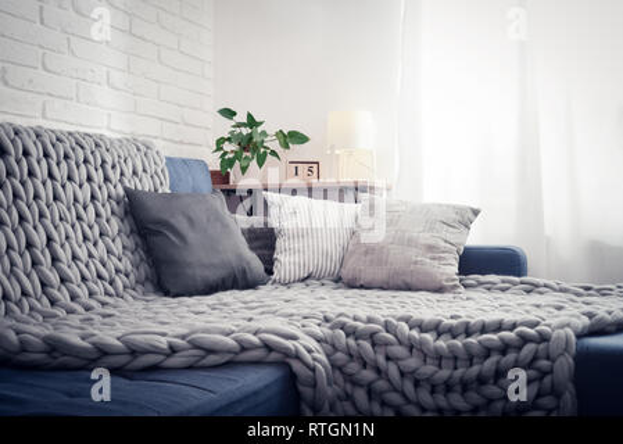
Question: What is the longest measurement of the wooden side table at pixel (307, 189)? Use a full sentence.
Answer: Measured end to end, the wooden side table at pixel (307, 189) is approximately 0.80 metres.

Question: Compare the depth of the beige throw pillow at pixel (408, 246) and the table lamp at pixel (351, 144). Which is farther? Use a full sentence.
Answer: Between the beige throw pillow at pixel (408, 246) and the table lamp at pixel (351, 144), the one lying at greater depth is the table lamp.

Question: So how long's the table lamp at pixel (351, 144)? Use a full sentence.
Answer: The maximum extent of the table lamp at pixel (351, 144) is roughly 0.31 metres.

